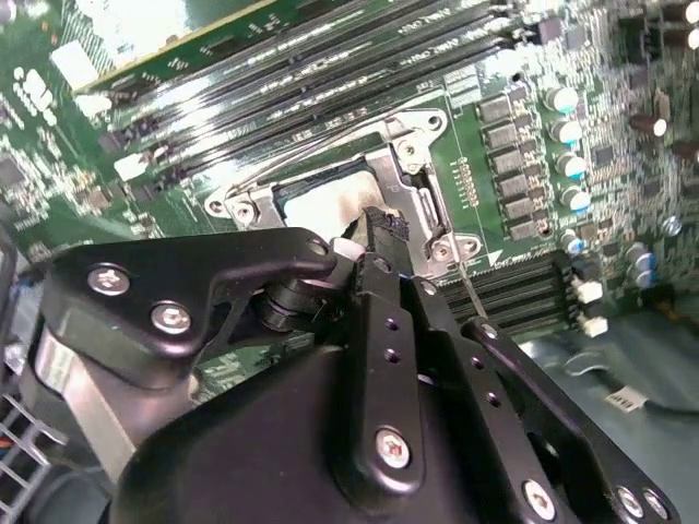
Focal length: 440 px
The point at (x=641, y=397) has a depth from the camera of 171 mm.
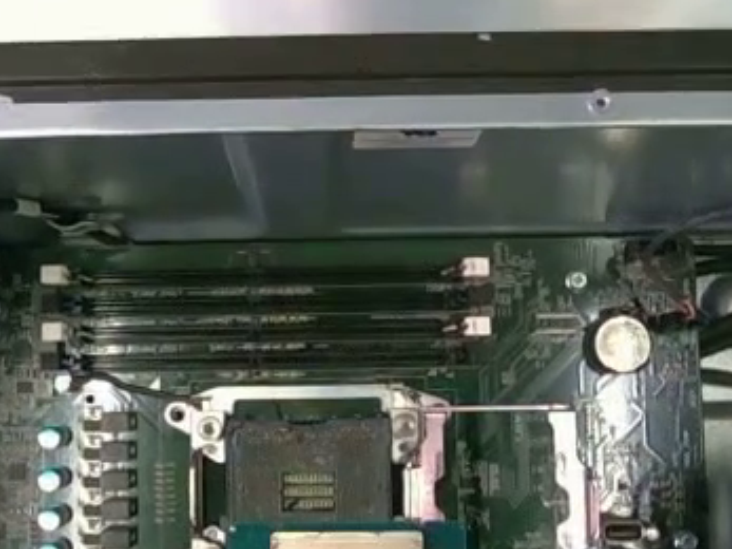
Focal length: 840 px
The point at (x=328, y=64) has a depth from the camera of 163 mm.
